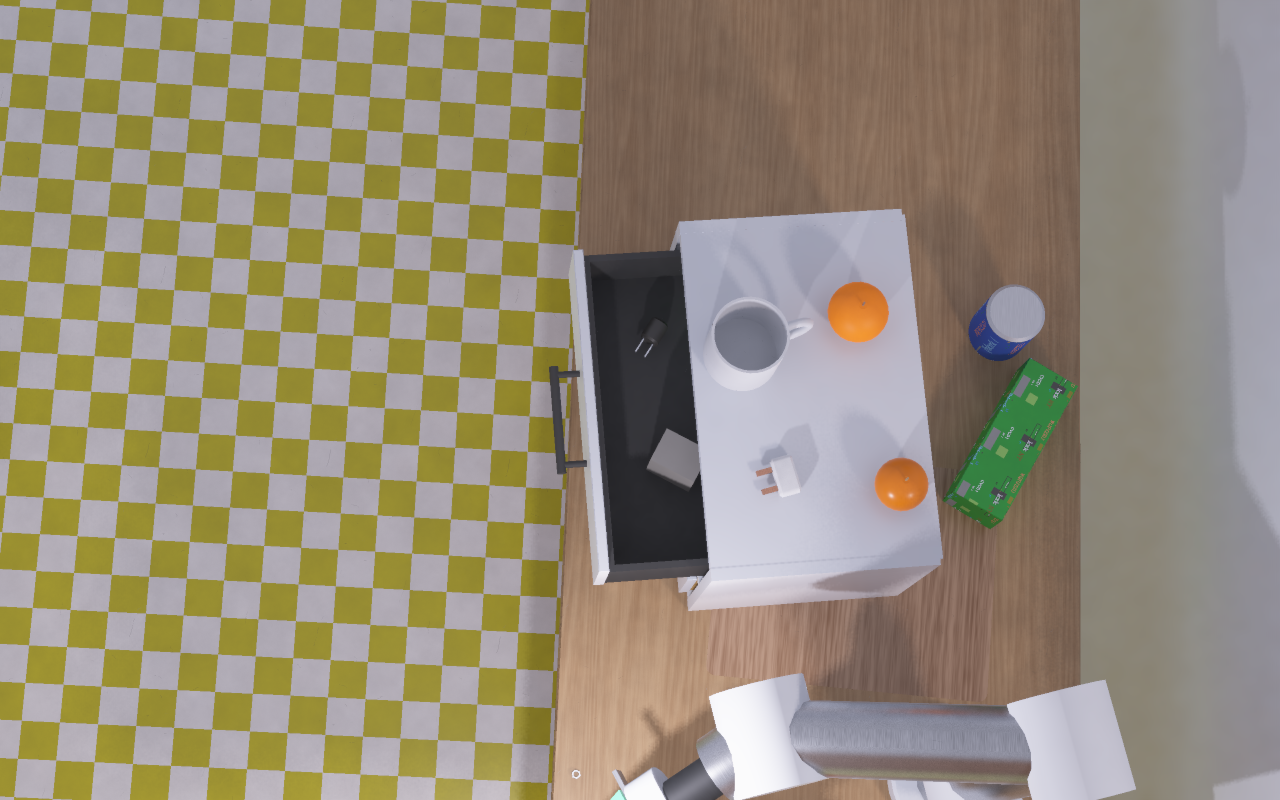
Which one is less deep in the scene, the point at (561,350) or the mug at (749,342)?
mug at (749,342)
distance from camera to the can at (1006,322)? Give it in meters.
2.88
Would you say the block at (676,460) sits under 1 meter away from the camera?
nope
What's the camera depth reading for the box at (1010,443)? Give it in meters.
2.89
